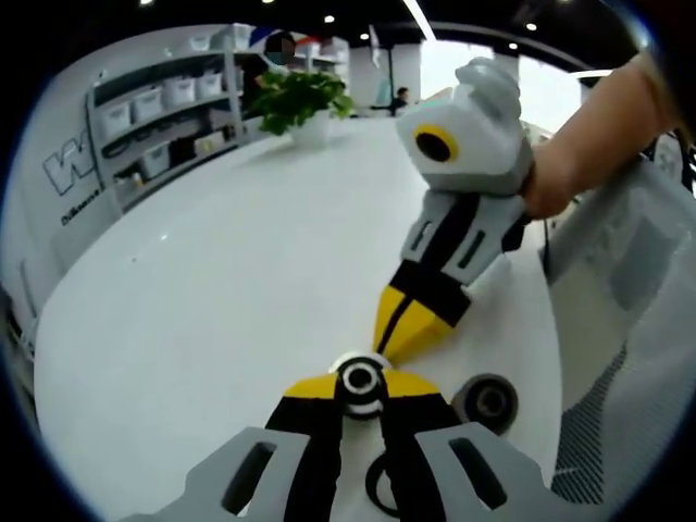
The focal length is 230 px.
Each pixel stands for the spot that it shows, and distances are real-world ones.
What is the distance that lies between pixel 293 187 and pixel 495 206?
36.6 centimetres

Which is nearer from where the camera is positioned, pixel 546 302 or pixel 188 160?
pixel 546 302

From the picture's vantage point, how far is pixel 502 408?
0.094 metres

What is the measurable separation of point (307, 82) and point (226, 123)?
2.255 m

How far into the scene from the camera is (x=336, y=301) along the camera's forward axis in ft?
0.624

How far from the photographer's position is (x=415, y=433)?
0.061 metres

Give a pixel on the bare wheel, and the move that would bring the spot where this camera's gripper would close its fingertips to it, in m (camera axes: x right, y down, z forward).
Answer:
(484, 401), offset (0.068, 0.017, -0.016)

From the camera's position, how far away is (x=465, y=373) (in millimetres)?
132

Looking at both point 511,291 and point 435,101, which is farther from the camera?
point 511,291

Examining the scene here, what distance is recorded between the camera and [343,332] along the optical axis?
167 millimetres

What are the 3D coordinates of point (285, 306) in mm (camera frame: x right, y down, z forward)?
(-60, 33, 189)

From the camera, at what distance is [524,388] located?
0.374ft

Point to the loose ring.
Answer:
(377, 485)

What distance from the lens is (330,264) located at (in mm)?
227

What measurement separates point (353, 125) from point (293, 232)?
1.155 m

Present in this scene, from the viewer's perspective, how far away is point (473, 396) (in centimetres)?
10.4

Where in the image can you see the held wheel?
[361,376]

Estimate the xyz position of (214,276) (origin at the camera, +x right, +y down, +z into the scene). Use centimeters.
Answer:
(-15.8, 1.0, 22.4)

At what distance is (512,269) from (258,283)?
0.860ft

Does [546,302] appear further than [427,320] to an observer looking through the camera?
Yes
